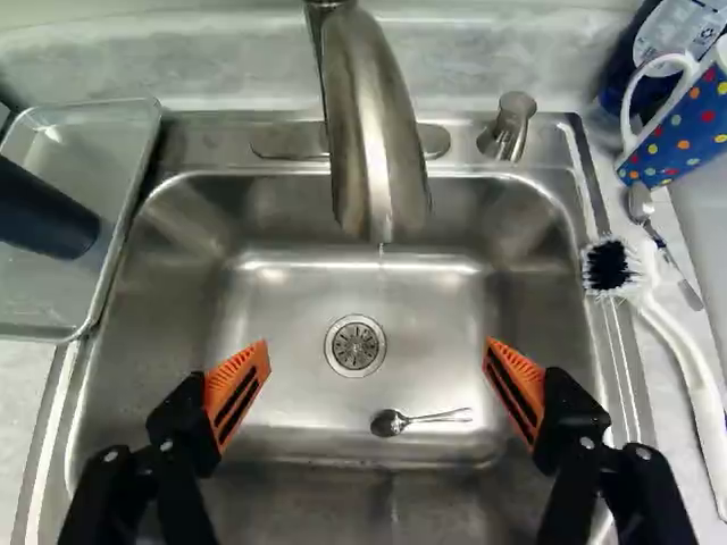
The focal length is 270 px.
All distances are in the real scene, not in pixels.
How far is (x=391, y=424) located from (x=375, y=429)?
0.088 feet

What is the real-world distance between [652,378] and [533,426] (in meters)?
0.25

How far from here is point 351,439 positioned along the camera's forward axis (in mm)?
426

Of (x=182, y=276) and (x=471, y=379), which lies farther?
(x=471, y=379)

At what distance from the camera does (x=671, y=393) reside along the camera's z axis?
25.8cm

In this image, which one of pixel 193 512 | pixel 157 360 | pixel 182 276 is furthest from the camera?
pixel 182 276

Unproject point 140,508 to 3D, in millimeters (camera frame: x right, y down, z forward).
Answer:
(-93, 89, 104)

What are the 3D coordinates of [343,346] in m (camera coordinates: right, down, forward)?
(-0.054, 0.113, 0.490)

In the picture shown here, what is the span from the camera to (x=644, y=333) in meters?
0.27

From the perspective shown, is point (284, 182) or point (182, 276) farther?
point (182, 276)

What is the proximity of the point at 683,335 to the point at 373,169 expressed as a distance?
34.5 centimetres

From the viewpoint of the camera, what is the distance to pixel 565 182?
33.5cm

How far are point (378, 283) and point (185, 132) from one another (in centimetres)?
37.0

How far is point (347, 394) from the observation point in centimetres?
45.8

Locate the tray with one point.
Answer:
[39,290]

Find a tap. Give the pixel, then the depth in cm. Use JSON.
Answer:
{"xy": [369, 125], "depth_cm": 12.3}

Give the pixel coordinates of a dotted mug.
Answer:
(683, 130)

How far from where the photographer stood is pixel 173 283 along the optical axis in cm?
39.0

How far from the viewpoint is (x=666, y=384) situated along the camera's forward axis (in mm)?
261

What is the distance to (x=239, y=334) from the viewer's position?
0.49 m
